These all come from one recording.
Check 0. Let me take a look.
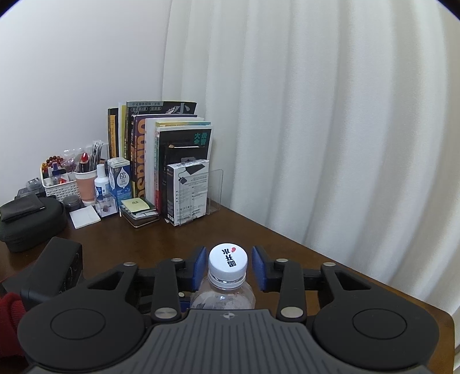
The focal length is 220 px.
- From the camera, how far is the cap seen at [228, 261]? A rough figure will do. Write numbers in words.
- Twelve centimetres.
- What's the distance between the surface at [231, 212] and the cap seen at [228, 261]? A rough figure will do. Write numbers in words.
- Forty-eight centimetres.
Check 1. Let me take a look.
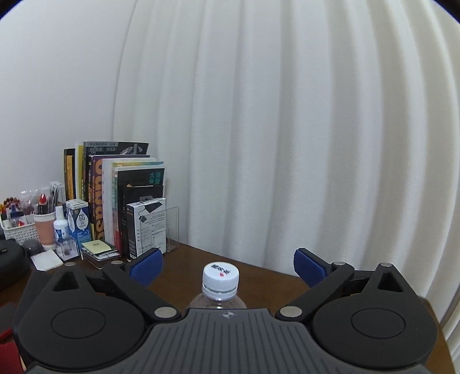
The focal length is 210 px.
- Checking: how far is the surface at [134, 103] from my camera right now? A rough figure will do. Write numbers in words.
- Sixty-seven centimetres.
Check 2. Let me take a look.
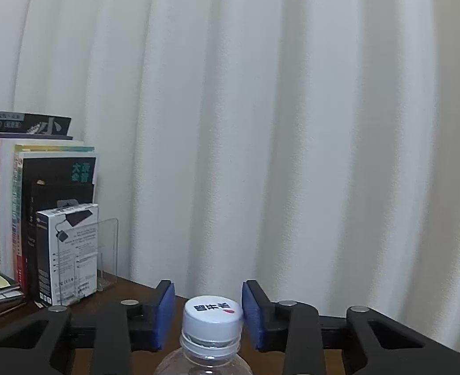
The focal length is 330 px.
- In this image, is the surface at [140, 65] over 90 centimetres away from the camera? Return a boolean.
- False
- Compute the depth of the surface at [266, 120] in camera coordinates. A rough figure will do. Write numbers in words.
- Fifty-one centimetres.
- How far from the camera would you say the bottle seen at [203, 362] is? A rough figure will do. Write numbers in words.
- Thirteen centimetres.
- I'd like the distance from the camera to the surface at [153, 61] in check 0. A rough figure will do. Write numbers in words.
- Seventy-one centimetres.
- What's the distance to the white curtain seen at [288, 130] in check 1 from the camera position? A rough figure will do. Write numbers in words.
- Forty-six centimetres.
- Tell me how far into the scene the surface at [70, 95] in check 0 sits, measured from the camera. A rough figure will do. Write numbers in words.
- Fifty-five centimetres.
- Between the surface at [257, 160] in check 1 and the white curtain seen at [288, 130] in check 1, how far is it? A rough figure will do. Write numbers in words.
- Ten centimetres.
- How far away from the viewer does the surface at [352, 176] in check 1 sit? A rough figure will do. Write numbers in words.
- Forty-two centimetres.
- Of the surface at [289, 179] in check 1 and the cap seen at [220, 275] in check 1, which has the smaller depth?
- The cap seen at [220, 275] in check 1.
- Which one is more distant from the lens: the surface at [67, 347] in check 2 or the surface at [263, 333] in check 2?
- The surface at [263, 333] in check 2.
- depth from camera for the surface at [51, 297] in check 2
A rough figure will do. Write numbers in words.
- Forty-one centimetres.
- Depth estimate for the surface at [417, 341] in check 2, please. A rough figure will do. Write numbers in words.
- Seven centimetres.
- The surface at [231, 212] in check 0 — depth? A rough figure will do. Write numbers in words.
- Sixty-one centimetres.
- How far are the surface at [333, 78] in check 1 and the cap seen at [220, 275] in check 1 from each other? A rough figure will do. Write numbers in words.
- Forty-eight centimetres.
